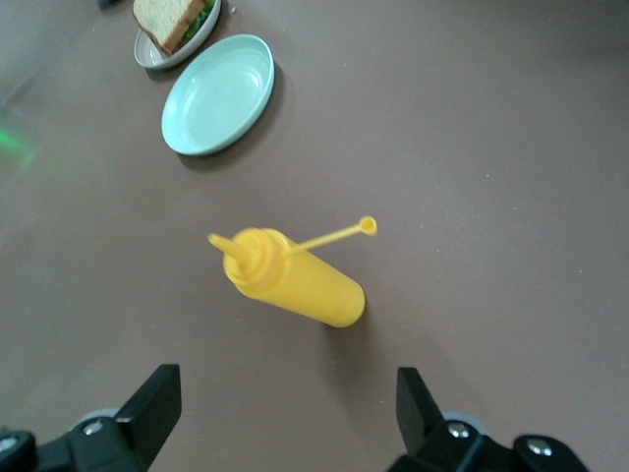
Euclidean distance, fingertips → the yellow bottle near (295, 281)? 9.4 cm
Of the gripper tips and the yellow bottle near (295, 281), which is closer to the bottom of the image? the gripper tips
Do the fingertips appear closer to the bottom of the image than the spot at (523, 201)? yes
